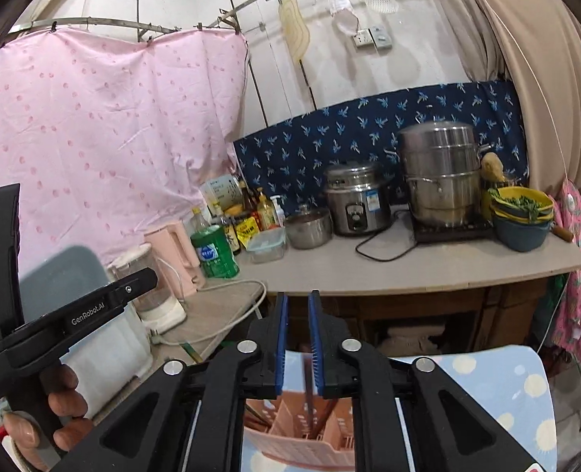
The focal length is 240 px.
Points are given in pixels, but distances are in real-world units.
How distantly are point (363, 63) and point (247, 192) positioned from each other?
34.30 inches

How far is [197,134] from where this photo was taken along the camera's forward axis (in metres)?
0.978

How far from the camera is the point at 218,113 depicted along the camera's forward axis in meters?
1.043

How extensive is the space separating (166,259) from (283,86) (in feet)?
3.331

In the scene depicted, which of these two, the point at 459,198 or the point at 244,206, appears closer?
the point at 459,198

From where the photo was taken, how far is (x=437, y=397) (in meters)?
0.046

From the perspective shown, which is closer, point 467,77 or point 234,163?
point 467,77

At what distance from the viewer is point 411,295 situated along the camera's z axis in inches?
24.67

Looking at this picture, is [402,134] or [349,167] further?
[349,167]

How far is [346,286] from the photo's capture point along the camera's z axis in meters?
0.615

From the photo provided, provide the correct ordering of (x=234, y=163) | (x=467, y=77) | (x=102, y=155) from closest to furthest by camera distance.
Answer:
(x=102, y=155) → (x=467, y=77) → (x=234, y=163)

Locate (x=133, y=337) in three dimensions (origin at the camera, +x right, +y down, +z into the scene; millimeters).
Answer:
(-330, 209, 389)

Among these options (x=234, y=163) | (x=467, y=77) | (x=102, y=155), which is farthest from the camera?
(x=234, y=163)

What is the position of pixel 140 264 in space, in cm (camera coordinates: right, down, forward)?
(-40.8, 7.5, 55.7)

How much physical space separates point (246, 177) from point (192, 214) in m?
0.408

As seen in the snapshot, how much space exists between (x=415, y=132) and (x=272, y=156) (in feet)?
2.468

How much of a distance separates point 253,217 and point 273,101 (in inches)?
25.60

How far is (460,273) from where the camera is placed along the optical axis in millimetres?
499

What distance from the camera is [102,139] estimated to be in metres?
0.565

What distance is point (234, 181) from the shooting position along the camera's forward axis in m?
1.250

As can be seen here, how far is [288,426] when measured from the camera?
0.802ft

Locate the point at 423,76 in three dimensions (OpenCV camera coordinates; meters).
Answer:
(0.619, -0.756, 0.812)

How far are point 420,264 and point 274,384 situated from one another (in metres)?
0.649
